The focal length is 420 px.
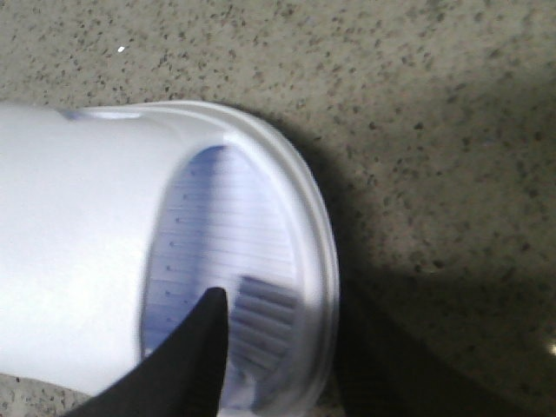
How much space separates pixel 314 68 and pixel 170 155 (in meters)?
0.060

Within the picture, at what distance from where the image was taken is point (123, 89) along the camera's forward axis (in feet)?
0.603

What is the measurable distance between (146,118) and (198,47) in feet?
0.173

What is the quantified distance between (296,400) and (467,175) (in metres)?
0.077

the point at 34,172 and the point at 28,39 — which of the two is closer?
the point at 34,172

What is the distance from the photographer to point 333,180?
13.8 centimetres

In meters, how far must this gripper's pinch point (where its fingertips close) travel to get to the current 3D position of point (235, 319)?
0.014

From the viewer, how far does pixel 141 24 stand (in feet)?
0.604

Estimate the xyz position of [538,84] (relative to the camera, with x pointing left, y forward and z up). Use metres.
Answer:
(-0.070, 0.116, 0.031)

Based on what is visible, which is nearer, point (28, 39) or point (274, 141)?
point (274, 141)

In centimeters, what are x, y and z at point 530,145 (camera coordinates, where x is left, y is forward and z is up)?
(-6.7, 11.5, 1.5)

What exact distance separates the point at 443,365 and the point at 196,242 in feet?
0.253

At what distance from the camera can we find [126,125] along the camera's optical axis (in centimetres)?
12.8

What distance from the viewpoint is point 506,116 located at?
4.68 inches

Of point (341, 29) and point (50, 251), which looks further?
point (341, 29)

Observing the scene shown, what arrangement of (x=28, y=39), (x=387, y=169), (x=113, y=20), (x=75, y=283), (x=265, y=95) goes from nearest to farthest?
(x=75, y=283) < (x=387, y=169) < (x=265, y=95) < (x=113, y=20) < (x=28, y=39)

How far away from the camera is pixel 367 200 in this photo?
0.132 meters

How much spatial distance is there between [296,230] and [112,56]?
0.132 metres

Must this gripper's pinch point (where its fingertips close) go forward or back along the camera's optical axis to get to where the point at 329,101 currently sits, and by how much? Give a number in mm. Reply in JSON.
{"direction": "forward", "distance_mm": 25}

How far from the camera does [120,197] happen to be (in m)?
0.115

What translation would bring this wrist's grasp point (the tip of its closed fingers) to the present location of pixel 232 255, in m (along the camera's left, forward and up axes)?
(0.015, 0.006, 0.016)

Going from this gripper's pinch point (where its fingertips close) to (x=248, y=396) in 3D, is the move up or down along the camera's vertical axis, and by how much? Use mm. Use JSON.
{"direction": "down", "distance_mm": 19}

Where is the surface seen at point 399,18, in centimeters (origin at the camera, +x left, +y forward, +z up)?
(-3.7, 13.6, 5.7)

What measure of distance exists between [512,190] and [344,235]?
0.048m

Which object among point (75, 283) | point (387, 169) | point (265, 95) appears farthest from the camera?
point (265, 95)

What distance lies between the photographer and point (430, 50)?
130mm

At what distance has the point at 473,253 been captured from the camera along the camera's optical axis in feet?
0.386
